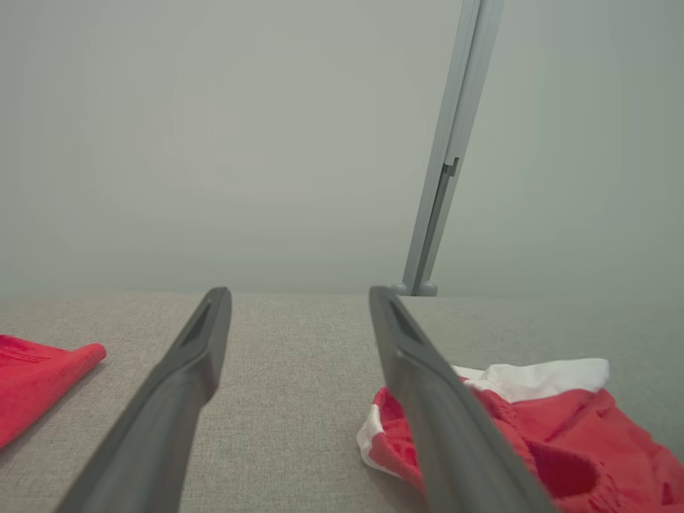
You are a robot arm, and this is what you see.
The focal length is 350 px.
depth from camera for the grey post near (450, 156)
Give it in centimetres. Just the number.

68.9

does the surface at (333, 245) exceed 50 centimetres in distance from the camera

yes

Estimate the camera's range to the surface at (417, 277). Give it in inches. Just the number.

31.0

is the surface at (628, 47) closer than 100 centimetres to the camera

yes

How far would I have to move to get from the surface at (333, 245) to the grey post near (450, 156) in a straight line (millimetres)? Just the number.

278

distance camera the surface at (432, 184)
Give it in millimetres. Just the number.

698

